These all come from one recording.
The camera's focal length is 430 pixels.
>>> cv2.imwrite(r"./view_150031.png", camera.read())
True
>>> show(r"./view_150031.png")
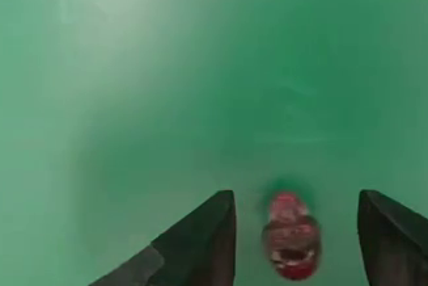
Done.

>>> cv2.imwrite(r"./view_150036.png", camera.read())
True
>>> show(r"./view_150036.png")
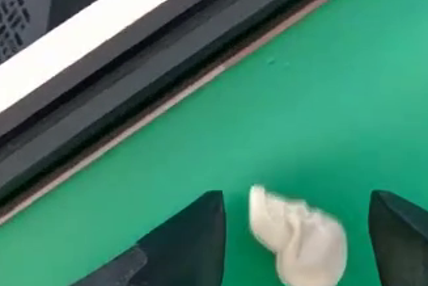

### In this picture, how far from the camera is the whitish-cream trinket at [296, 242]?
about 4.6 inches

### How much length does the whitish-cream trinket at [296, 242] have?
about 1.2 inches

